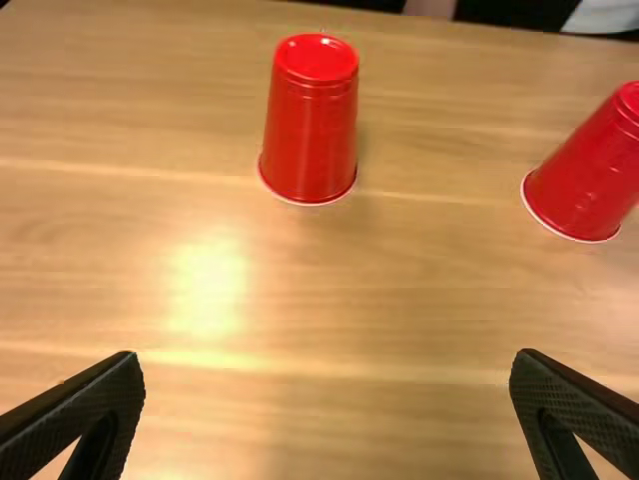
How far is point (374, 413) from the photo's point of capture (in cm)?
25.2

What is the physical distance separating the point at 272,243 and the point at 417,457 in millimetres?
183

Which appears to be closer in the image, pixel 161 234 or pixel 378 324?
pixel 378 324

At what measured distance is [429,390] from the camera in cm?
26.4

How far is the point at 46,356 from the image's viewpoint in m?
0.253

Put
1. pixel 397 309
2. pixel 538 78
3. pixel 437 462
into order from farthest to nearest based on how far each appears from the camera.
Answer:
pixel 538 78 > pixel 397 309 > pixel 437 462

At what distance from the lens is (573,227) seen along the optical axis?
0.347 meters

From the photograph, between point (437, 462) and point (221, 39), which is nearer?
point (437, 462)

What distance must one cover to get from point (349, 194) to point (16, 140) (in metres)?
0.311

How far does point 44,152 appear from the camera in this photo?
0.352 meters

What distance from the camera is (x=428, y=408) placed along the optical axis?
0.257 meters

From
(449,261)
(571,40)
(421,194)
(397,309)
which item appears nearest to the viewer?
(397,309)

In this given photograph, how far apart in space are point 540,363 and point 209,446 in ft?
0.714

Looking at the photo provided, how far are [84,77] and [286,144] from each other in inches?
10.70

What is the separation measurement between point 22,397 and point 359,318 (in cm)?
22.2

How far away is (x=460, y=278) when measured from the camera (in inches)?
12.50

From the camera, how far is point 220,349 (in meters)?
0.266

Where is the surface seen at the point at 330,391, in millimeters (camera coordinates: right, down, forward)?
(5, 101, 258)

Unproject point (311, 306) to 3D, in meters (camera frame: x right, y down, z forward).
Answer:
(-0.009, 0.051, 0.291)

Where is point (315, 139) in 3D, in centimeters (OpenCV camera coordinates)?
(-0.6, -7.5, 29.9)

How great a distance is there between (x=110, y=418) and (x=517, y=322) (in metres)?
0.300

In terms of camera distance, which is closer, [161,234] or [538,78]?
[161,234]

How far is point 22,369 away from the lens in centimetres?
24.7
